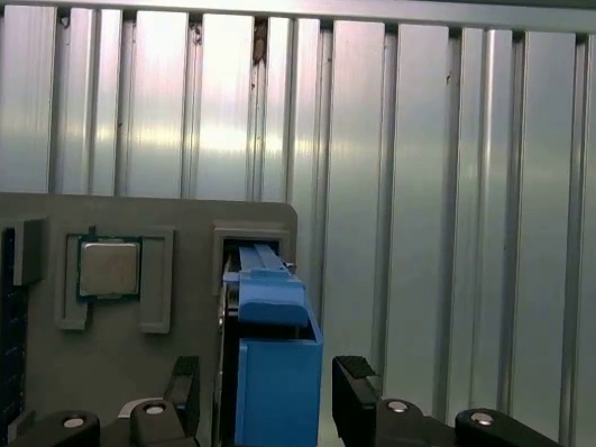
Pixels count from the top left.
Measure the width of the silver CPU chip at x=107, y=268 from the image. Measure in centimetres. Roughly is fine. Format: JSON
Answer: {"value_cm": 3}
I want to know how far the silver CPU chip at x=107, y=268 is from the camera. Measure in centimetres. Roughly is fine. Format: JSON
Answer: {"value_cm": 25}
